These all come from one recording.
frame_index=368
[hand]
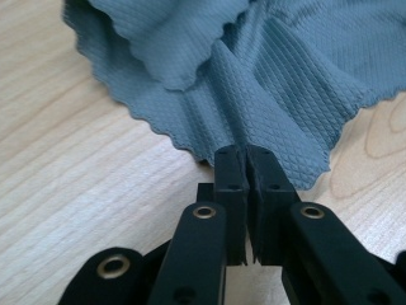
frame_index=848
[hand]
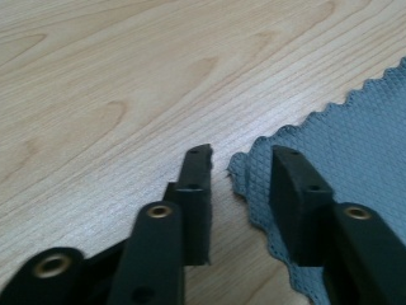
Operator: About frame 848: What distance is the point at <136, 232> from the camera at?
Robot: 6.2 cm
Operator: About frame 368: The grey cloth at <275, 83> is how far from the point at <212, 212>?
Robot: 8.9 cm
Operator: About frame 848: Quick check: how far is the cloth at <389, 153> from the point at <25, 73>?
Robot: 17.5 cm
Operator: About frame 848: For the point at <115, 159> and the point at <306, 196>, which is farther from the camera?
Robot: the point at <115, 159>
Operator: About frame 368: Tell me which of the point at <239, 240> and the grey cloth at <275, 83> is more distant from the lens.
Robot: the grey cloth at <275, 83>
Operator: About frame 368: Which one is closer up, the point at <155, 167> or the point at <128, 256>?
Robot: the point at <128, 256>
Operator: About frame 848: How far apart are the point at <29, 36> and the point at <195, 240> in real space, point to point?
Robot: 14.6 cm
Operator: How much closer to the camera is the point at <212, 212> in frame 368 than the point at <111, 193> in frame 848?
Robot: 4.2 cm
